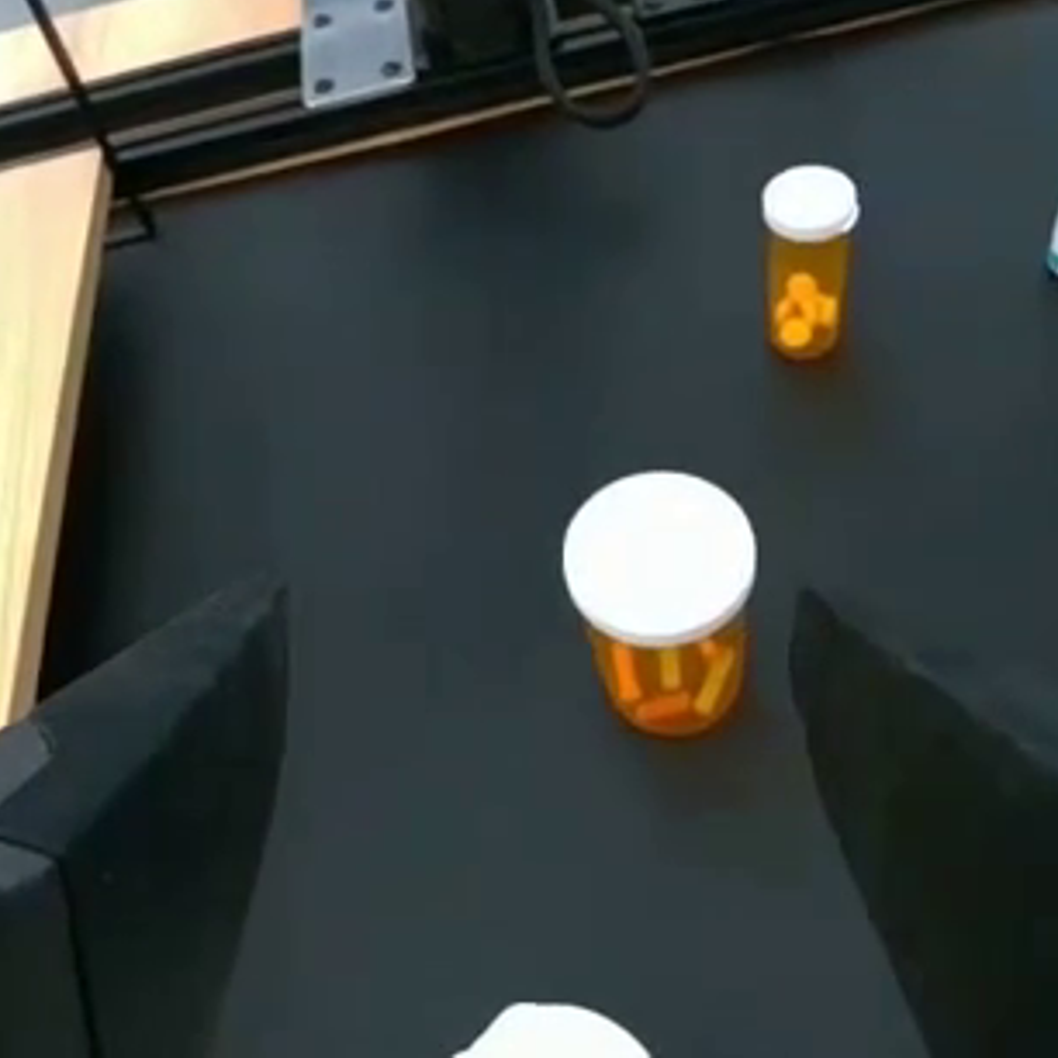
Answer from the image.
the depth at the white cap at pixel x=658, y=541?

26.6 cm.

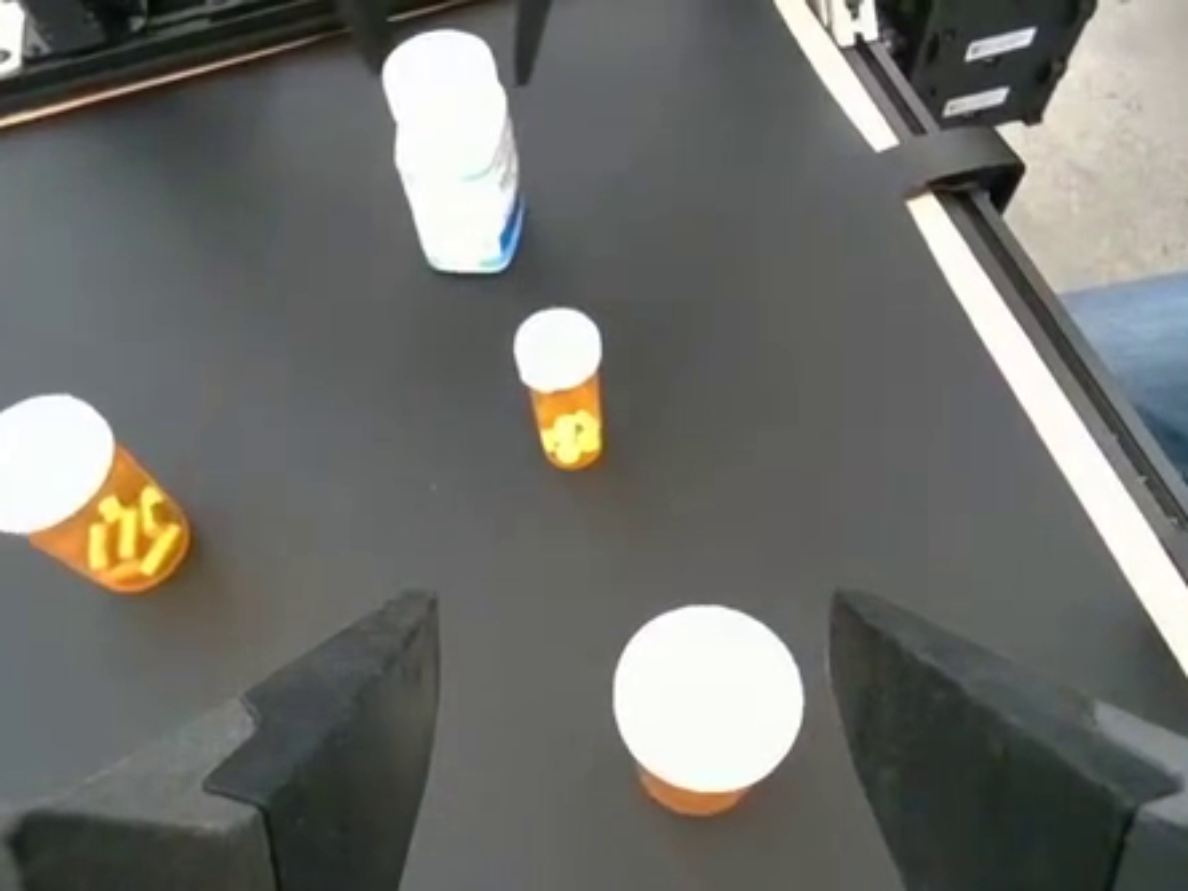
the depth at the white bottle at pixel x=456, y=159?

31.3 cm.

